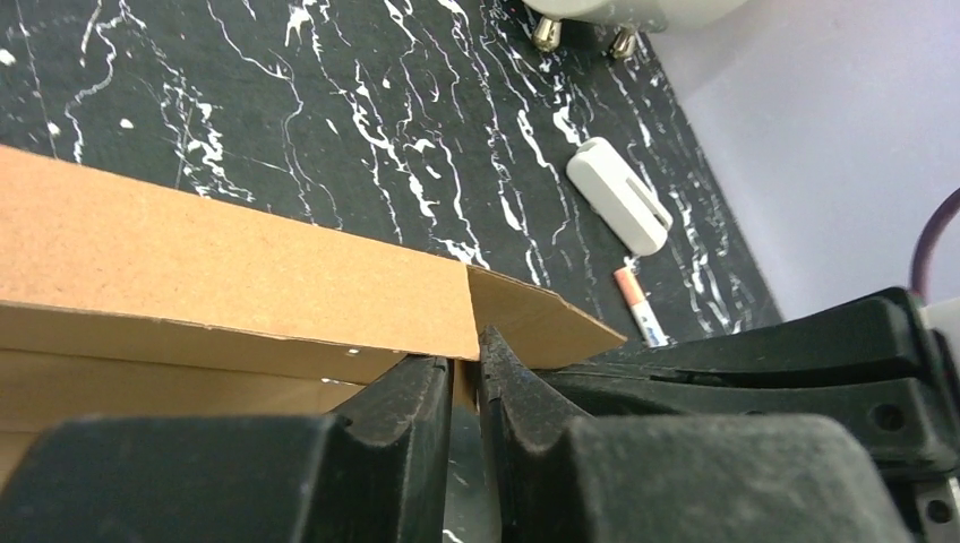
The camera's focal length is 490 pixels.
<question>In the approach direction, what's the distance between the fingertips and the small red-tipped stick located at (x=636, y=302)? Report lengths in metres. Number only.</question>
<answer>0.149</answer>
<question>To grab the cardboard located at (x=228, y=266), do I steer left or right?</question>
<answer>left</answer>
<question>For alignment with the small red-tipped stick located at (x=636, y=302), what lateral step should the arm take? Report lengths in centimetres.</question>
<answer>13.3 to the right</answer>
